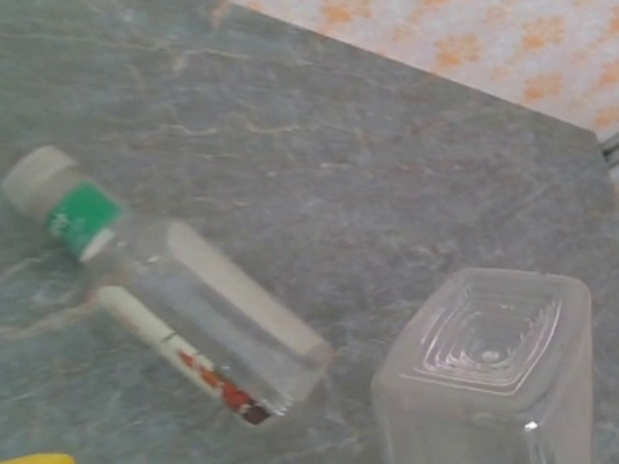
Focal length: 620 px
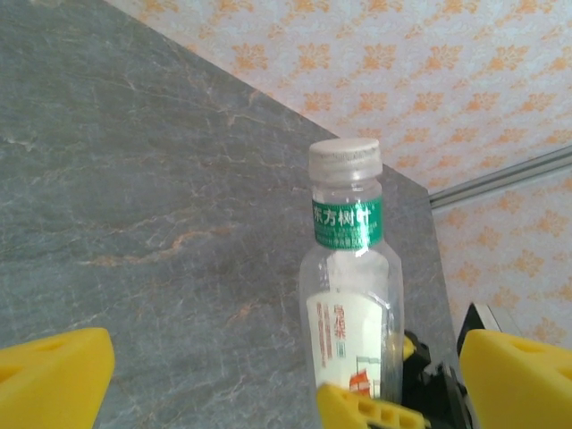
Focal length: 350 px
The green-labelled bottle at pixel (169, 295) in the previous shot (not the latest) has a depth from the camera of 34 centimetres.
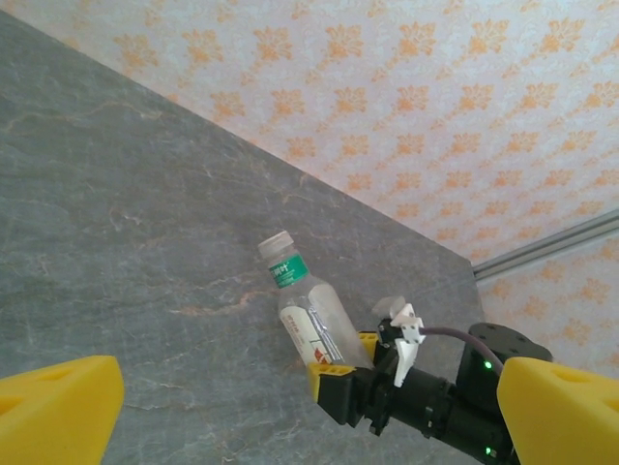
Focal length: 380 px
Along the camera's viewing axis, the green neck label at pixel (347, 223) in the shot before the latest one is 19 centimetres out.
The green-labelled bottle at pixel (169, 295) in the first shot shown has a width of 7 centimetres.
